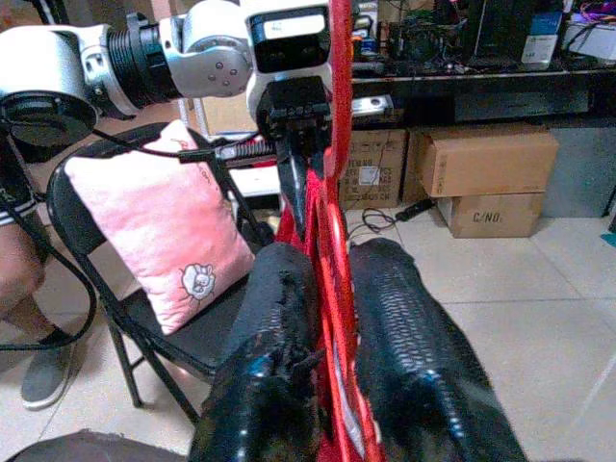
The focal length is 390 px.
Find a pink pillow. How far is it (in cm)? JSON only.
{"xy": [159, 209], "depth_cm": 78.2}
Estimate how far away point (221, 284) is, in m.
0.874
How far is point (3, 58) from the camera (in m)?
0.266
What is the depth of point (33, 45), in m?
0.270
